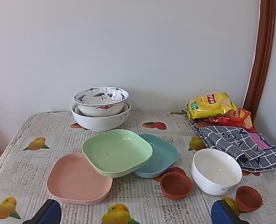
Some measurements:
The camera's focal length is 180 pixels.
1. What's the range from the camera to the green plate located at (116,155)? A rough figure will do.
41 cm.
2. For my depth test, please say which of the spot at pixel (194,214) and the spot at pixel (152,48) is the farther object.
The spot at pixel (152,48).
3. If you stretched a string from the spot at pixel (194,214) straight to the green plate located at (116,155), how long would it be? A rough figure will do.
22 cm.
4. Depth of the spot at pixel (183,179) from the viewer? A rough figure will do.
36 cm.
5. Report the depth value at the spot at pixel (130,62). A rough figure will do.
66 cm.
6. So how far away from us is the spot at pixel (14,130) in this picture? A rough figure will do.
68 cm.
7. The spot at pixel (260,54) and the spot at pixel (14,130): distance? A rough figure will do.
117 cm.
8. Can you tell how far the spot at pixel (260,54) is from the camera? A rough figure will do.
65 cm.
